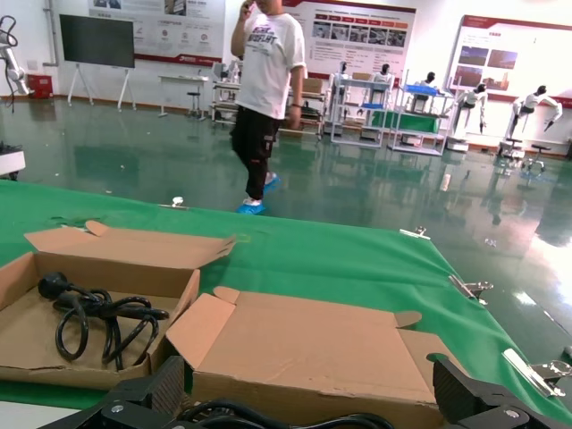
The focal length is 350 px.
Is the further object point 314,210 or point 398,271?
point 314,210

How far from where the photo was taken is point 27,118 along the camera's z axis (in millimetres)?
5271

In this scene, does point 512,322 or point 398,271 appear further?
point 512,322

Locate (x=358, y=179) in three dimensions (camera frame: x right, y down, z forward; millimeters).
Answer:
(907, -482, 4487)

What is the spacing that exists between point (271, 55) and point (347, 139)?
175.47 inches

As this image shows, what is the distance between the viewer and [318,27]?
6246mm

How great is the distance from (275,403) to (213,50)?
700.9 cm

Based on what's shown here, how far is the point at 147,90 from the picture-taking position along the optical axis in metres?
6.58

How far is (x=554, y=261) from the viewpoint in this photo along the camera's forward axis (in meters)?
2.86

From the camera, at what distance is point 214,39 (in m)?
6.35

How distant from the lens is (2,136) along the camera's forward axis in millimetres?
4269

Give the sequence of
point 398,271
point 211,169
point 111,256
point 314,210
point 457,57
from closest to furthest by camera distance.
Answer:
point 111,256 < point 398,271 < point 314,210 < point 211,169 < point 457,57

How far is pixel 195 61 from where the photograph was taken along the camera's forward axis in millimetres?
6434

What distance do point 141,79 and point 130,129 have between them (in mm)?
1647

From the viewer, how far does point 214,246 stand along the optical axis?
0.67 m

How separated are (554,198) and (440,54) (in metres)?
3.09

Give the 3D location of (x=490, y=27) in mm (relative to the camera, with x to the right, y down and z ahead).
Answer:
(3401, -3189, 5818)

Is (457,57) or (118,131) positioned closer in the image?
(118,131)

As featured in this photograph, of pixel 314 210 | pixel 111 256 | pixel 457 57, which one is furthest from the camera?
pixel 457 57

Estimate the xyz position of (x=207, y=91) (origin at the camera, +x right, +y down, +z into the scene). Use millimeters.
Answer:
(-1513, -2366, 6595)

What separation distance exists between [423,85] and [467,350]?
19.947 ft

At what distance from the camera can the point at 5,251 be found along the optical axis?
589 millimetres

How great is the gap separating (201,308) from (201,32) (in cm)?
698.2
